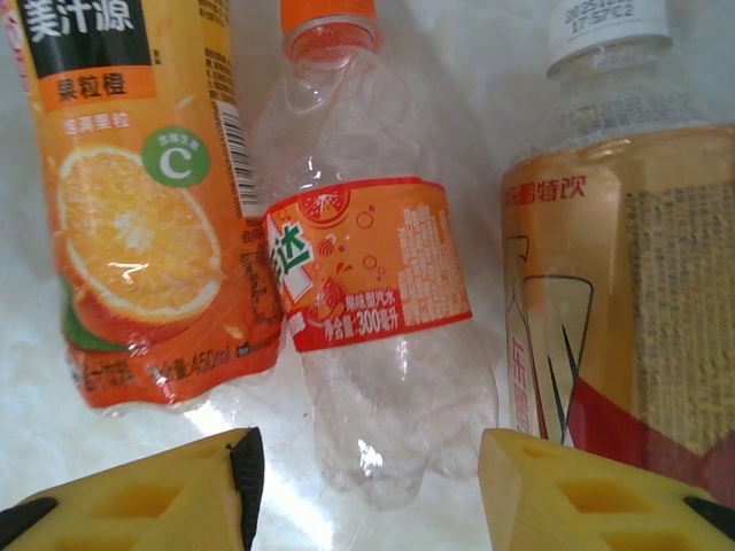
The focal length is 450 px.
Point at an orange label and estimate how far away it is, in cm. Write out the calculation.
Pixel: (365, 264)
Edge pixels: (277, 279), (453, 241)
Apparent span = √((453 − 277)² + (279 − 241)²) = 180 px
Real span ≈ 5.0 cm
Distance = focal length × real span ÷ apparent span = 450 × 5.0 ÷ 180 = 12.5 cm
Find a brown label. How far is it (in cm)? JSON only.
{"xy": [618, 229], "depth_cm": 10.8}
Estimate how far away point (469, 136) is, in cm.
16.5
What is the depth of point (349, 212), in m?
0.114
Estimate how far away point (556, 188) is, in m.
0.117
